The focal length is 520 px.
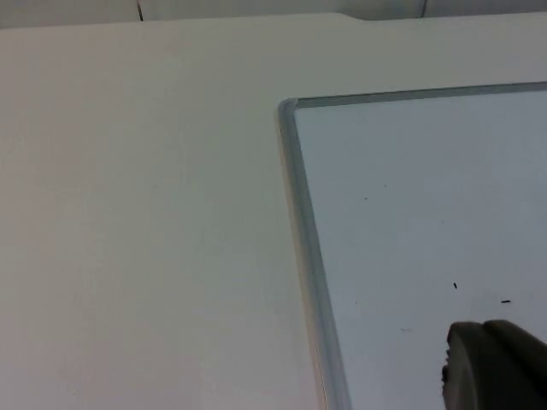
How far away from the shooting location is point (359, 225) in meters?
0.484

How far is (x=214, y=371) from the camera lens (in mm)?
391

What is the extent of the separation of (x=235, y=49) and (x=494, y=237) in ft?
1.297

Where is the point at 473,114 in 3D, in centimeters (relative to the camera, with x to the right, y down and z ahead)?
(22.2, -11.2, 59.6)

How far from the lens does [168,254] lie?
18.07 inches

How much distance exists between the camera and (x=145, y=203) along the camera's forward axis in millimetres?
497

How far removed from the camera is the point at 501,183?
525 mm

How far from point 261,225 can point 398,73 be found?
0.987ft

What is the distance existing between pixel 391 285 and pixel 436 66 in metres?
0.347

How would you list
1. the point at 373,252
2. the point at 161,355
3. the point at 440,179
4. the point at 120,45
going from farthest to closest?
the point at 120,45
the point at 440,179
the point at 373,252
the point at 161,355

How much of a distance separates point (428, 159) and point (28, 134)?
16.51 inches

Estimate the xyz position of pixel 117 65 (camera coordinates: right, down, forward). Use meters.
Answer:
(-0.194, -0.182, 0.645)

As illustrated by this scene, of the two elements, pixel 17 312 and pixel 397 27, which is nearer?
pixel 17 312

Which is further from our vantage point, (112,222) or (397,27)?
(397,27)

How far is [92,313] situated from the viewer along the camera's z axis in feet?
1.376

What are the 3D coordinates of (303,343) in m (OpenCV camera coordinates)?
(0.021, 0.100, 0.407)

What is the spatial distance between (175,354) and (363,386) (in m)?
0.142

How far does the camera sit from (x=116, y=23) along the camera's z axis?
708 millimetres

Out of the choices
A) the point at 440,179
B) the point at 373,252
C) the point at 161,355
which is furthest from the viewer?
the point at 440,179

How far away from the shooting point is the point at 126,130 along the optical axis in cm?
56.6

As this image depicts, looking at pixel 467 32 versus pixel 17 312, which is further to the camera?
pixel 467 32

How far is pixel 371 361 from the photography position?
39.8cm

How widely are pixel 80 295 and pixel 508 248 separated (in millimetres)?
370
